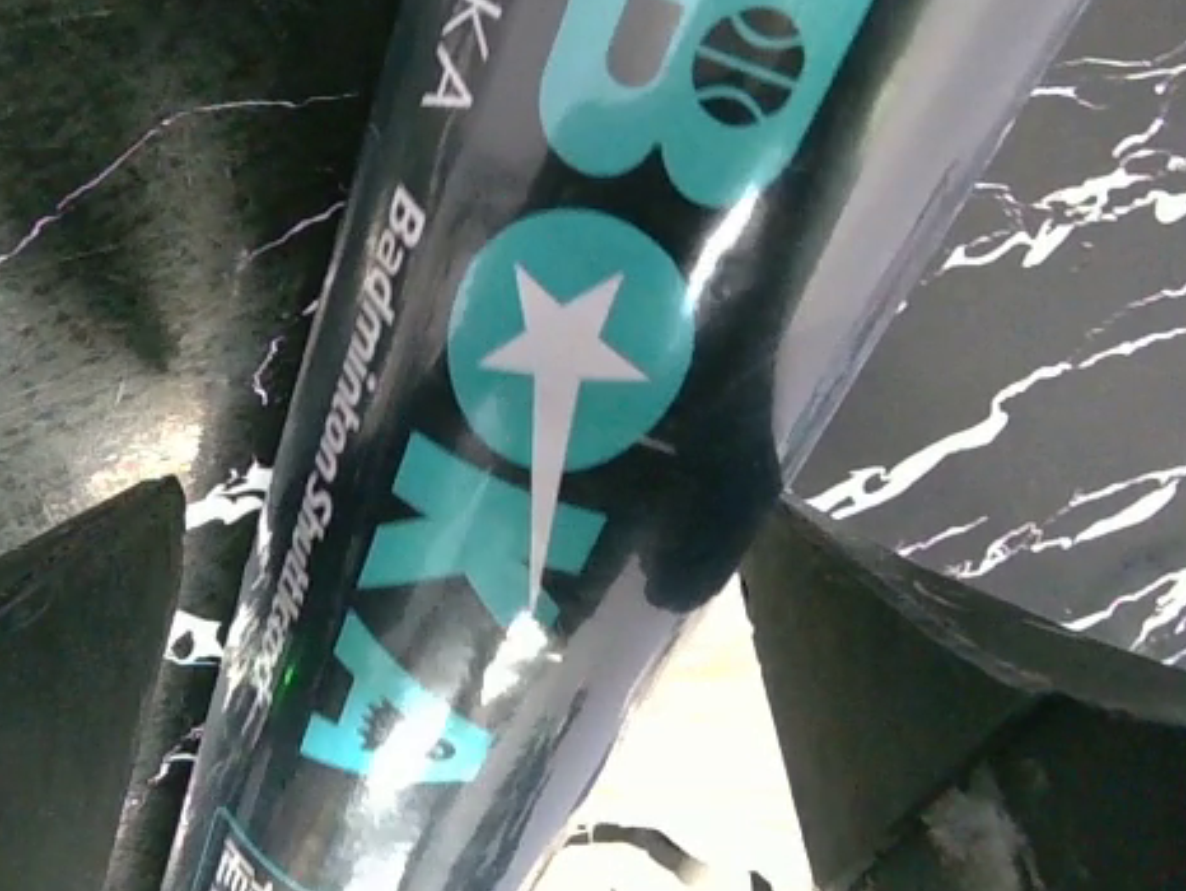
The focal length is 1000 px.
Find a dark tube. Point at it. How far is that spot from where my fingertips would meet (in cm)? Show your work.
Where the fingertips would meet: at (456, 499), depth ≈ 14.9 cm
Dark tube: at (739, 6), depth ≈ 8.1 cm
Forward = object depth − fingertip depth = 8.1 − 14.9 = -6.8 cm
Right of the fingertips ≈ 2.4 cm
Down from the fingertips ≈ -4.9 cm
Distance = √(forward² + right² + down²) = √((-6.8)² + 2.4² + (-4.9)²) = 8.7 cm
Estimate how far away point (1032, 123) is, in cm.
17.1
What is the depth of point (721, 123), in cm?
8.5
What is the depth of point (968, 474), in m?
0.225
